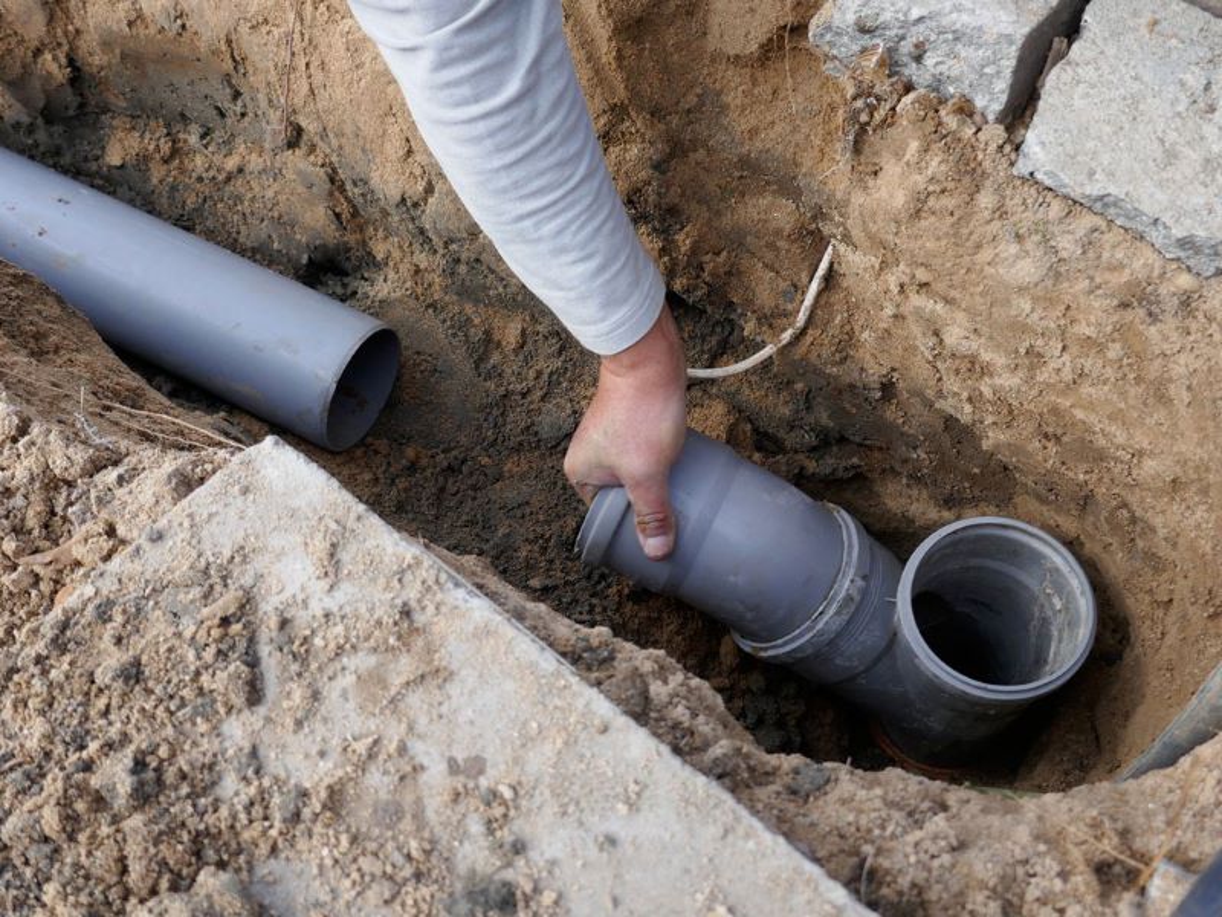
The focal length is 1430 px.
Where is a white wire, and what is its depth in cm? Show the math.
Position in the image: (784, 336)
Opposite edges: (689, 378), (831, 248)
Apparent size = √((831 − 689)² + (378 − 248)²) = 193 px
Real size ≈ 13.3 cm
Depth = focal length × real size ÷ apparent size = 1430 × 13.3 ÷ 193 = 98.5 cm
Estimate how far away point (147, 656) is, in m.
0.670
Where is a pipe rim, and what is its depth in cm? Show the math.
Position in the image: (955, 674)
Opposite edges: (898, 586), (1091, 647)
Apparent size = √((1091 − 898)² + (647 − 586)²) = 202 px
Real size ≈ 12.8 cm
Depth = focal length × real size ÷ apparent size = 1430 × 12.8 ÷ 202 = 90.6 cm
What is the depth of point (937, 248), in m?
0.866
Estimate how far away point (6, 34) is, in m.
1.175
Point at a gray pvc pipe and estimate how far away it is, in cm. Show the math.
Position in the image: (862, 596)
Opposite edges: (591, 505), (1077, 665)
Apparent size = √((1077 − 591)² + (665 − 505)²) = 512 px
Real size ≈ 33.8 cm
Depth = focal length × real size ÷ apparent size = 1430 × 33.8 ÷ 512 = 94.4 cm
